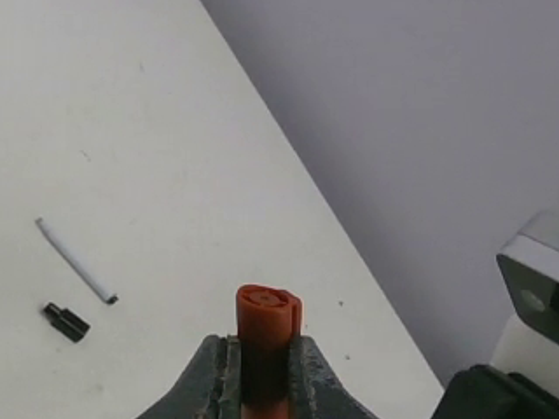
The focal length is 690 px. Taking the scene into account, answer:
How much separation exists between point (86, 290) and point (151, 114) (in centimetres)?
22.4

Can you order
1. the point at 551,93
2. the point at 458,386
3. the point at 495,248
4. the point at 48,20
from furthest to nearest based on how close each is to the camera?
the point at 495,248, the point at 551,93, the point at 48,20, the point at 458,386

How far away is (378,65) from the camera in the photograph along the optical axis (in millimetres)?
794

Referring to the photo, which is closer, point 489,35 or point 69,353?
point 69,353

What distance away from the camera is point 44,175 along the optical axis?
0.544 metres

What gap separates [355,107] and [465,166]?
5.79 inches

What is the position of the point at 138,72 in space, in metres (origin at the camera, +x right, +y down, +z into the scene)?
(-0.141, -0.136, 0.697)

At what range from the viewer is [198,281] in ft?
1.960

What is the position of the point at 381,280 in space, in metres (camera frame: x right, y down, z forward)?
(0.125, 0.088, 0.841)

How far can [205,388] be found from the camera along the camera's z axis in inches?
4.16

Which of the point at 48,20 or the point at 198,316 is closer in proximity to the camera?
the point at 198,316

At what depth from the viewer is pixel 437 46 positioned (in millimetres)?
753

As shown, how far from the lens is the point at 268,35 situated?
863 millimetres

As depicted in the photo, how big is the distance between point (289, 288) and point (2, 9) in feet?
1.200

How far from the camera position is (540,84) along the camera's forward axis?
0.705 meters

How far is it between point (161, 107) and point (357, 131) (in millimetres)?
247

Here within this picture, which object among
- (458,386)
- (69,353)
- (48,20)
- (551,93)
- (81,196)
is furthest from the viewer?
(551,93)

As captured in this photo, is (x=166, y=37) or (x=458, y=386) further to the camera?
(x=166, y=37)

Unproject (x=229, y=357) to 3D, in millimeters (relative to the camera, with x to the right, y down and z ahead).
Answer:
(-9, 27, 125)

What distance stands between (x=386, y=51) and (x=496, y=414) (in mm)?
617

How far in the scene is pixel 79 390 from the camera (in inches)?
18.24

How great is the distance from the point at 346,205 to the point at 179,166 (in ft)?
0.855

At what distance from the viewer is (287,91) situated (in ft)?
2.829
